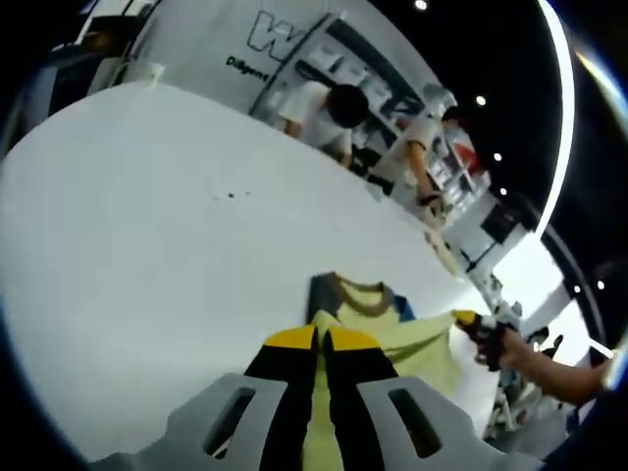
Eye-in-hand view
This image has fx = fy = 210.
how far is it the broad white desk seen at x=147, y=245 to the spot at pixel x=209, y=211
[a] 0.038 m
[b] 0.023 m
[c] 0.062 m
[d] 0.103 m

d

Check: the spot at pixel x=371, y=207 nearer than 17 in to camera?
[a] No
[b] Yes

a

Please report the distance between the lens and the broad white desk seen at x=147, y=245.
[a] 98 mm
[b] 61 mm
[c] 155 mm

c

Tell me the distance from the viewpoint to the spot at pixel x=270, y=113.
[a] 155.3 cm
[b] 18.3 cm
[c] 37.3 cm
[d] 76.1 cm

a

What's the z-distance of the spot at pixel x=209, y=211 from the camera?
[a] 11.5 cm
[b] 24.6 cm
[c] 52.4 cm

b

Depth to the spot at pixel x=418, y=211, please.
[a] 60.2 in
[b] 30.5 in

a

